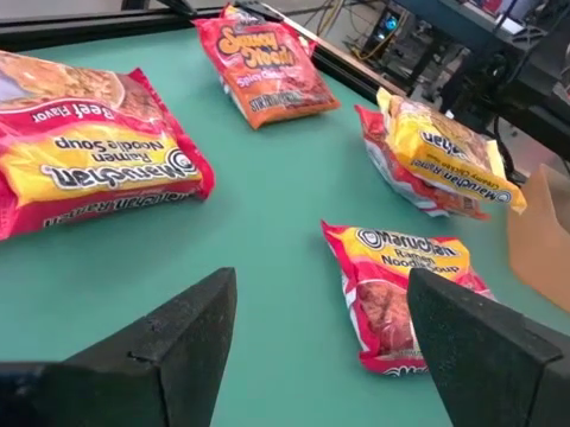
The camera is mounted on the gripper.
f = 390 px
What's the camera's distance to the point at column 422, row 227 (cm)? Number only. 37.1
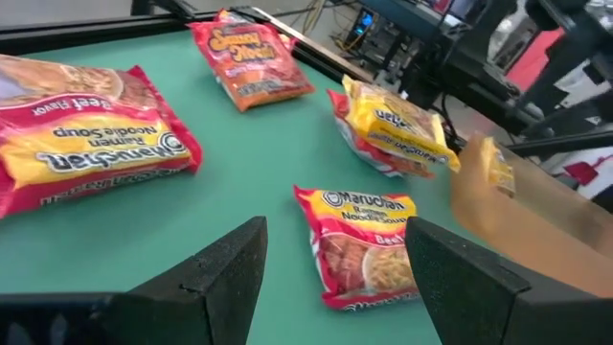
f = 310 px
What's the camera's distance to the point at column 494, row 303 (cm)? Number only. 6.3
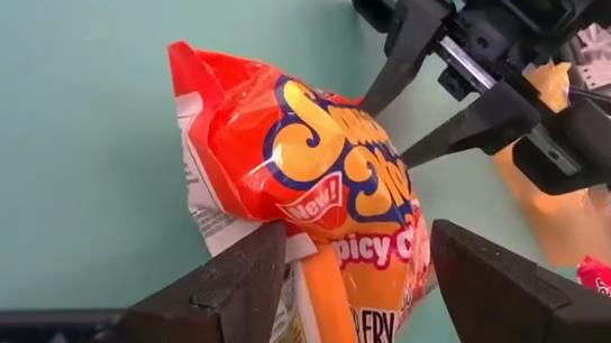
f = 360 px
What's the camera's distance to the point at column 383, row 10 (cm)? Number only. 23.6
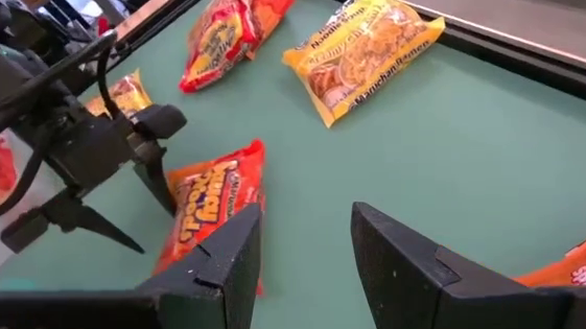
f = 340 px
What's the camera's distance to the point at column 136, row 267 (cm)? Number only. 35.2
